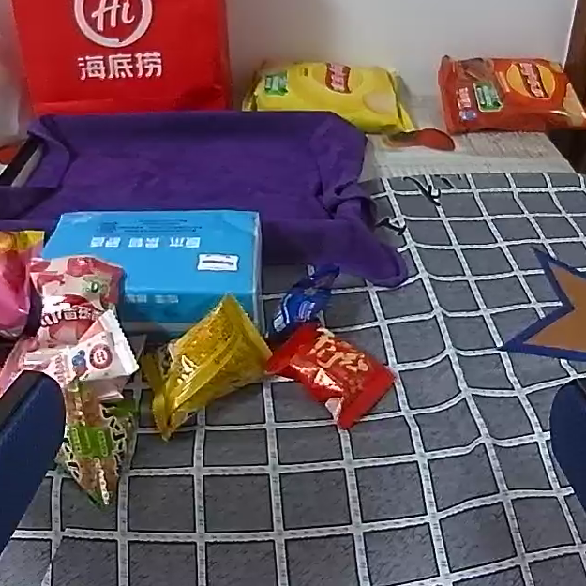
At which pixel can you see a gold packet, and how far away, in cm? (206, 363), 32.5 centimetres
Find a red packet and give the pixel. (333, 368)
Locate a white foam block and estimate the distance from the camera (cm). can't see any white foam block
